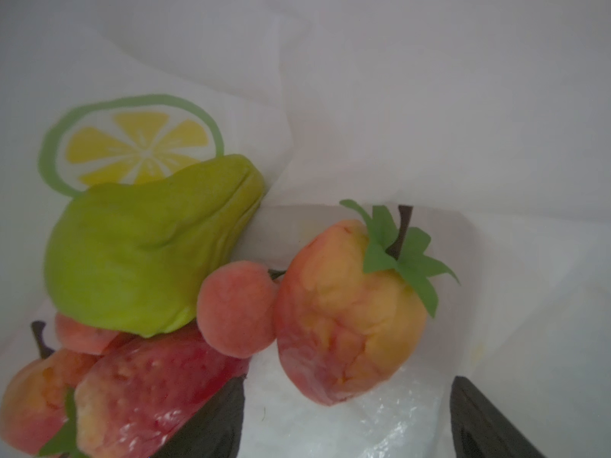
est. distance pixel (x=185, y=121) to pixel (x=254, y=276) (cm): 12.2
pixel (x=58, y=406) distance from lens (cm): 12.0
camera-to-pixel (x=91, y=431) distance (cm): 10.8
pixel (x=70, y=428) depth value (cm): 11.5
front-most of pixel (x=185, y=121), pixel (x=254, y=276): pixel (x=254, y=276)
